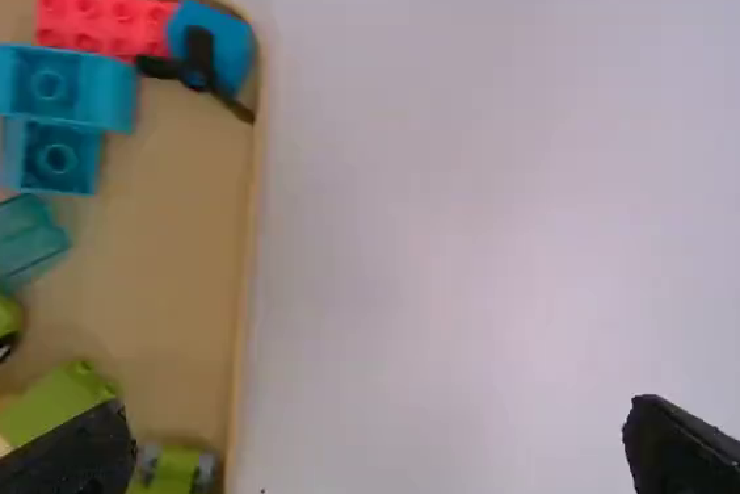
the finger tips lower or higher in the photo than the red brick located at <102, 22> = Lower
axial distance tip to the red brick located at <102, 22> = 184mm
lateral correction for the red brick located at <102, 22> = Left
